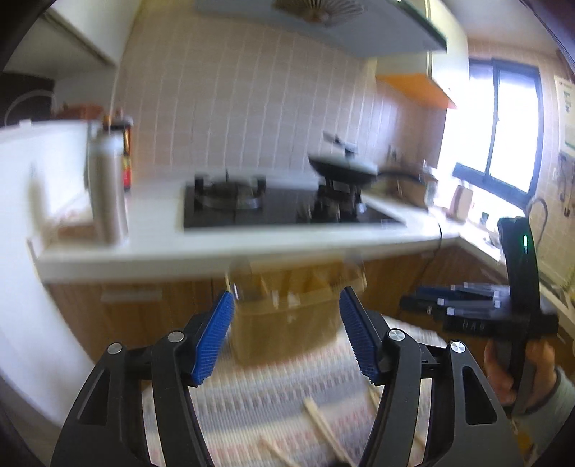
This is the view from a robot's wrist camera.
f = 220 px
Which one is farther, camera-wise: the spot at pixel (x=201, y=264) or the spot at pixel (x=419, y=226)? Reply in plain English. Looks like the spot at pixel (x=419, y=226).
Tell me how far into the scene the spot at pixel (x=107, y=211) sits, measured from the camera. Roughly is fine. Reply in plain English. 29 cm or so.
I need to know which is nearer the camera, the spot at pixel (x=312, y=103) or the spot at pixel (x=209, y=88). Reply in plain English. The spot at pixel (x=209, y=88) is closer to the camera.
How far off is the spot at pixel (x=246, y=125) from whoever took this picture? Roughly is fine. Reply in plain English. The camera is 82 cm from the spot at pixel (x=246, y=125).
How far is the spot at pixel (x=147, y=108) from the spot at pixel (x=312, y=103)? Roughly is fine. Reply in plain English. Approximately 71 cm.
camera to the spot at pixel (x=147, y=108) distance pls
Roughly is fine. Reply in plain English. Its depth is about 61 cm.
Estimate the real-world distance between the spot at pixel (x=246, y=125) and the spot at pixel (x=201, y=264). Roughly is fine. Reply in plain English. The distance is about 68 cm.
